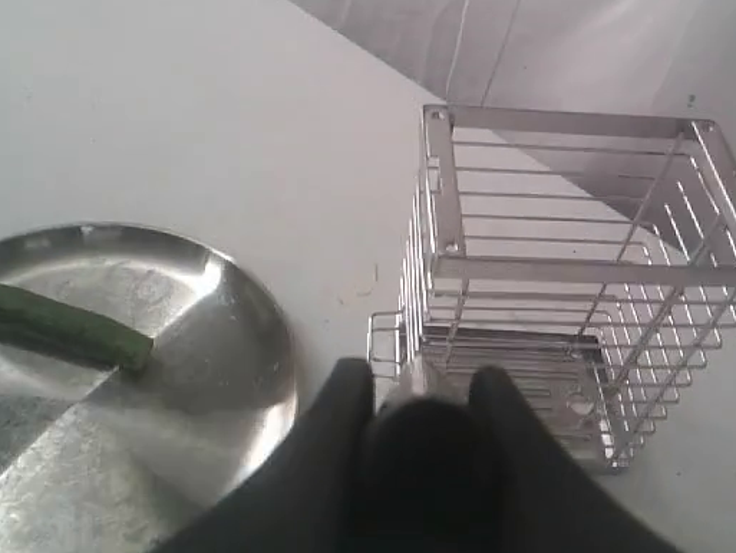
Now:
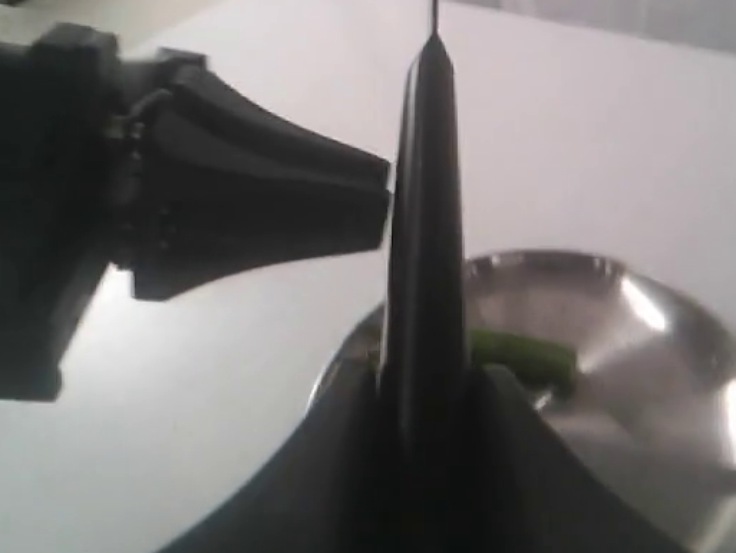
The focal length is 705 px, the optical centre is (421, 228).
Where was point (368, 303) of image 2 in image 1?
out of view
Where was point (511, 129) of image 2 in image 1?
[176, 92]
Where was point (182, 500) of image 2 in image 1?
out of view
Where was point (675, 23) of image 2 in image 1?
[371, 27]
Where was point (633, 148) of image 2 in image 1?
[284, 144]
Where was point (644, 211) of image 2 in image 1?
[271, 209]
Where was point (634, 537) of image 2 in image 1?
on the gripper
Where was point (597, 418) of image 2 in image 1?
[151, 405]
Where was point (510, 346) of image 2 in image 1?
[85, 325]
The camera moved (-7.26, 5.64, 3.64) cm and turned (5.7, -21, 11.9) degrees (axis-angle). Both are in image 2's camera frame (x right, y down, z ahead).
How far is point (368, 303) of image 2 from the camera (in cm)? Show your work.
Match in image 1: out of view, so can't triangulate
Depth by eye: about 51.9 cm
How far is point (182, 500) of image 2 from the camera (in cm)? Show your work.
Match in image 1: out of view, so can't triangulate
Depth by eye: about 43.5 cm
